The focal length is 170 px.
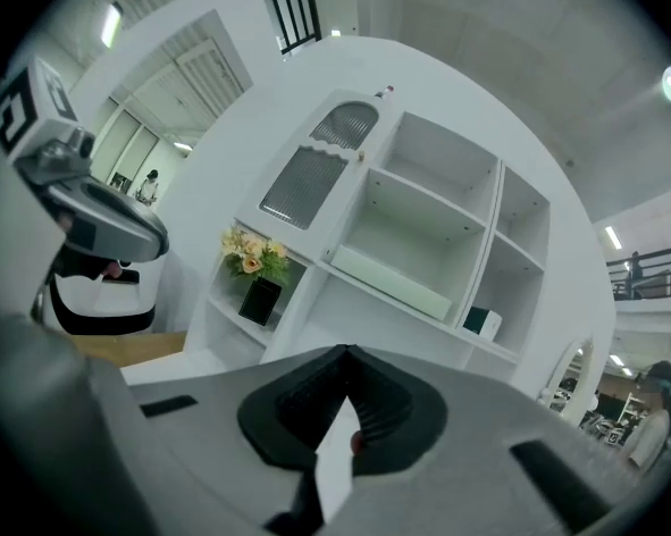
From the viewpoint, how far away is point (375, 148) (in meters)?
0.440

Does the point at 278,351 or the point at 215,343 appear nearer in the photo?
the point at 278,351

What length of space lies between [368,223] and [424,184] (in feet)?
1.044

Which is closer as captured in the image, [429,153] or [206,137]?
[429,153]

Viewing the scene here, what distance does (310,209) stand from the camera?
450 millimetres

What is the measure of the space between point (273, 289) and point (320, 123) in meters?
0.580

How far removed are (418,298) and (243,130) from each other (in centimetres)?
140.0

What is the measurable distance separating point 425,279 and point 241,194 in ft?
3.220

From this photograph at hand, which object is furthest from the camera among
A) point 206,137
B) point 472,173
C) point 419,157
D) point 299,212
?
point 206,137

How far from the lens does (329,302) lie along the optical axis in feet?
2.179

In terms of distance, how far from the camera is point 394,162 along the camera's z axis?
68.0cm

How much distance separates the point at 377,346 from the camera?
62.2cm

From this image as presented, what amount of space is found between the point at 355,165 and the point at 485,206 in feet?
1.450

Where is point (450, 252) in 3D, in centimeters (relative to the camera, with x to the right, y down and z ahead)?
(43.5, -5.6, 57.0)

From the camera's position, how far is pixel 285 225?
17.51 inches

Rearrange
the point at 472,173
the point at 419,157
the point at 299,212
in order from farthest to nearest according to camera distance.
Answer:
the point at 419,157
the point at 472,173
the point at 299,212

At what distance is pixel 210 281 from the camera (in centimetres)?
47.4

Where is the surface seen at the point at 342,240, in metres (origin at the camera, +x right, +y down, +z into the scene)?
(0.023, -0.096, 0.582)

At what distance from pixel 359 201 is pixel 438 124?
425 millimetres

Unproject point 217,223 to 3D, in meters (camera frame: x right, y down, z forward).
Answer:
(-0.641, -0.237, 0.815)

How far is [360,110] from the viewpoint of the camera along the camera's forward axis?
475 millimetres

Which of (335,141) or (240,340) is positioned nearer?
(335,141)

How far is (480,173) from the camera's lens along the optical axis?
0.494 meters
